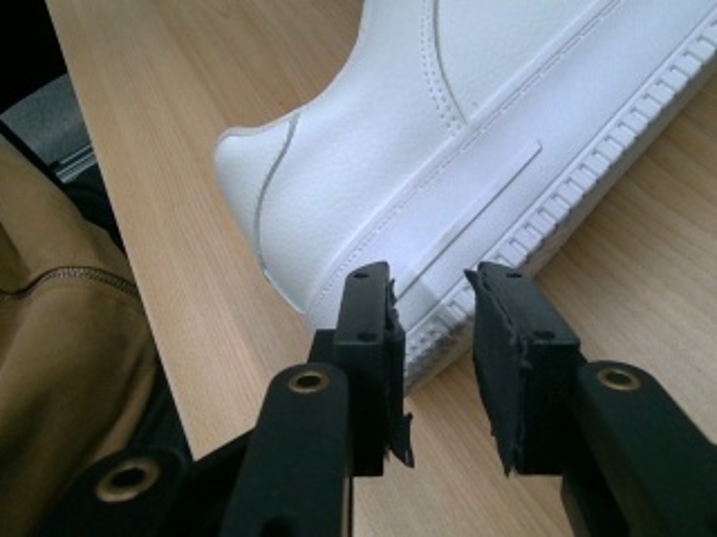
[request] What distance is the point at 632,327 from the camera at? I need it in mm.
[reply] 171
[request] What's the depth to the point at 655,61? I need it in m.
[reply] 0.117
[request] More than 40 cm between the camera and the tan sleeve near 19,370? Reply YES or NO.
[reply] NO
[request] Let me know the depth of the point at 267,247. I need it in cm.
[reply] 14.7
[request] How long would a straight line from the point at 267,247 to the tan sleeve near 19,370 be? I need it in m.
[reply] 0.186
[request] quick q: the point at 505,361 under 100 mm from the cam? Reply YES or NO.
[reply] YES
